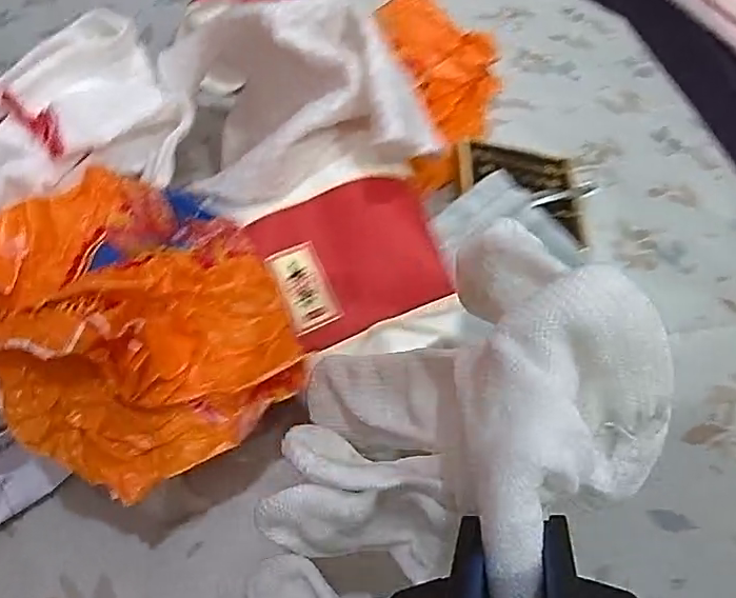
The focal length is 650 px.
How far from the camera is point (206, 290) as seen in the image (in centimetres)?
17.6

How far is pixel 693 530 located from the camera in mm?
200

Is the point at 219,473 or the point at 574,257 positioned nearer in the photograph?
the point at 219,473

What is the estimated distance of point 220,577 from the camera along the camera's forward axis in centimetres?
17.8

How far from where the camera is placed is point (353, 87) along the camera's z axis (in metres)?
0.19

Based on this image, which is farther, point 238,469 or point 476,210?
point 476,210

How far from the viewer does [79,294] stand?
0.505 ft

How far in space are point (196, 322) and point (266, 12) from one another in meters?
0.10

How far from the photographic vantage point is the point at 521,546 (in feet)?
0.34

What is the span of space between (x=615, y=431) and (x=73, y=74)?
0.776 ft

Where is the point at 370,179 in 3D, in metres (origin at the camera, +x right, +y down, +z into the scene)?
(0.000, -0.040, 0.215)

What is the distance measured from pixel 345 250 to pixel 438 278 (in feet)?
0.10

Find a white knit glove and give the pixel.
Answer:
(562, 367)

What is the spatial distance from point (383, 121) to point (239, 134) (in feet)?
0.19

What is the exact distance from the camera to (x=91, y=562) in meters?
0.18

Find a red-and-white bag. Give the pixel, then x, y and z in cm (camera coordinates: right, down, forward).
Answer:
(341,257), at (-0.9, -1.3, 20.9)

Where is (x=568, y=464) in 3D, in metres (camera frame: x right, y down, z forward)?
(0.036, 0.031, 0.113)

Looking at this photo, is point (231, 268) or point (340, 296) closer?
point (231, 268)

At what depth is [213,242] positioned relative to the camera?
0.611ft
